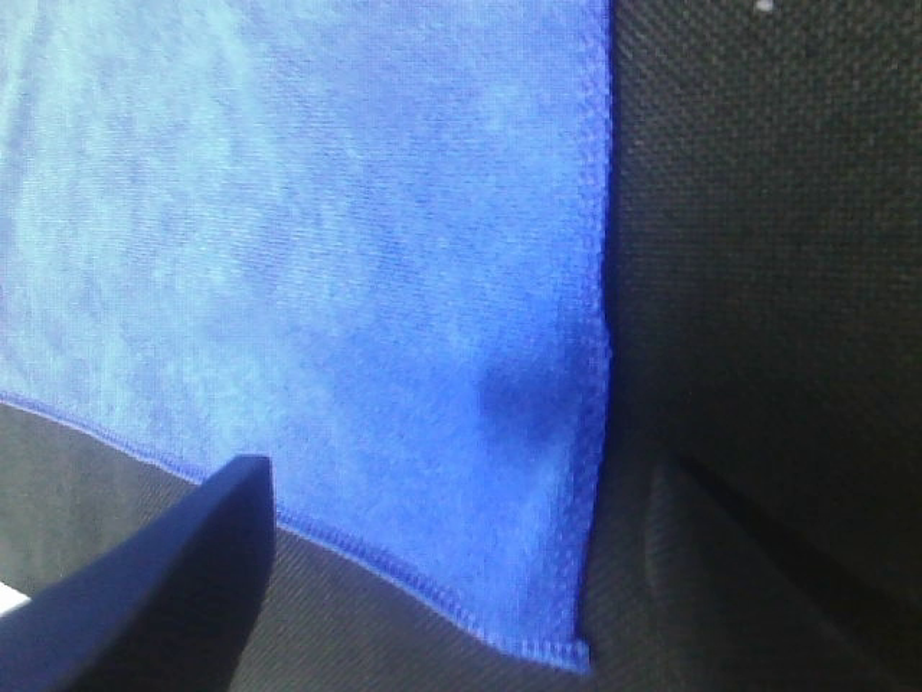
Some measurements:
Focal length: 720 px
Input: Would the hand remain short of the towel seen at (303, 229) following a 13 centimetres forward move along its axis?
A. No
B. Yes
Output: A
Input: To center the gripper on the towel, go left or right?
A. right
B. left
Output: B
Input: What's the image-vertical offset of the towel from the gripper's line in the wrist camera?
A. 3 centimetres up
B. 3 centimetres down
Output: A
